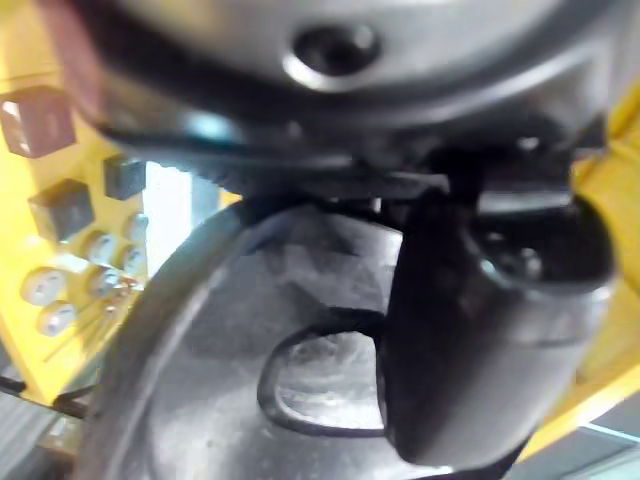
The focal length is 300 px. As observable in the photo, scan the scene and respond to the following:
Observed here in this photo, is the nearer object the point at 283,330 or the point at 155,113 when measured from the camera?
the point at 155,113

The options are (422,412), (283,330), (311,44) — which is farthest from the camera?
(283,330)

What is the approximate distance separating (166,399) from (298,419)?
0.131ft

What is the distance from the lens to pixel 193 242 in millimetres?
75

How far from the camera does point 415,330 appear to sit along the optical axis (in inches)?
2.39

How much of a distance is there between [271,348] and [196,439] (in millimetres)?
30

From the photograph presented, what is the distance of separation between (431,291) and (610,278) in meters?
0.025

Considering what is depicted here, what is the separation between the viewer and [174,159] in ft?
0.179

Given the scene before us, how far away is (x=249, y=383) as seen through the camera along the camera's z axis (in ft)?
0.277

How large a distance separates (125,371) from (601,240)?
0.099m

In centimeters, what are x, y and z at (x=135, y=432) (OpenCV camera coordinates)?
(-4.4, 4.0, 6.8)

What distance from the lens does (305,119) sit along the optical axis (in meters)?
0.046

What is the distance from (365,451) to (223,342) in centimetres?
6.8

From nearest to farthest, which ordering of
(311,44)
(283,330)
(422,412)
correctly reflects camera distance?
(311,44), (422,412), (283,330)

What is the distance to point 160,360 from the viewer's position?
0.067 m

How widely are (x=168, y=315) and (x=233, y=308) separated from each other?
1.4 centimetres

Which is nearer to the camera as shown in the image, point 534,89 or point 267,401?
point 534,89

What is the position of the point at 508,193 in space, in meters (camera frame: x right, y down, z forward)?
(0.028, -0.010, 0.048)

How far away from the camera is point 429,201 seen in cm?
5.7

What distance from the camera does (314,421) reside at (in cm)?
9.7

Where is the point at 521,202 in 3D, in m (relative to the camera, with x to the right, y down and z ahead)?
(0.031, -0.009, 0.049)

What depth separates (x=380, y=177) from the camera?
0.184 ft
